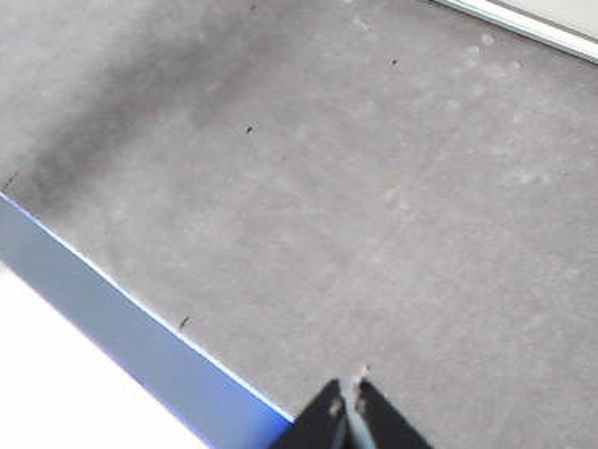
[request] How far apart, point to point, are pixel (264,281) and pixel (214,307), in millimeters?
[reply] 38 millimeters
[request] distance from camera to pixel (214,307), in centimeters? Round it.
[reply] 49 centimeters
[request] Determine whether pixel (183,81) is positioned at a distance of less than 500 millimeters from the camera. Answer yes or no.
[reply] no
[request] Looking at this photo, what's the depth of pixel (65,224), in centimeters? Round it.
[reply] 57 centimeters
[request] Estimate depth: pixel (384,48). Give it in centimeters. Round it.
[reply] 55 centimeters
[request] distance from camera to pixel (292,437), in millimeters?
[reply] 103 millimeters
